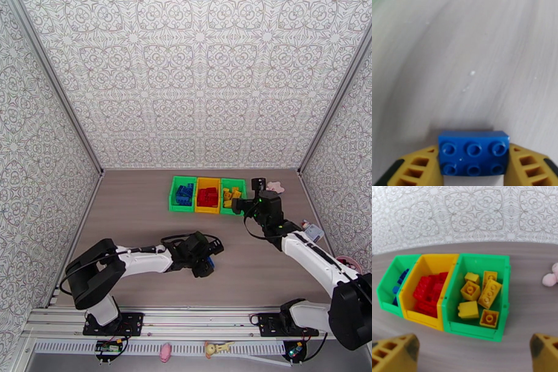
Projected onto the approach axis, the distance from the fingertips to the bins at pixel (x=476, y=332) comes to 4.1 inches.
